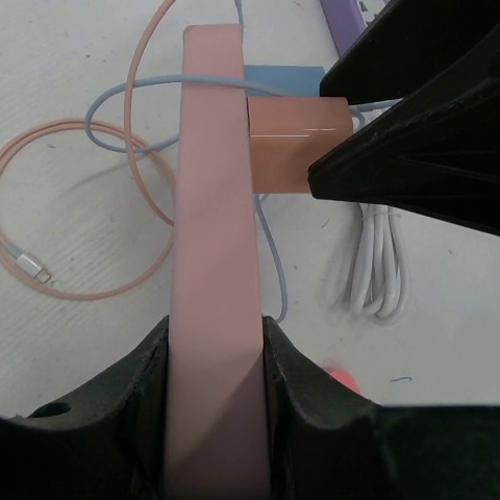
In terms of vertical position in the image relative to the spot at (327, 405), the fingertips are further up.
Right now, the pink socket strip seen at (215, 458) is 0.056 m from the gripper tips.
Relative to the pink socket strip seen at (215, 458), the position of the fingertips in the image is higher.
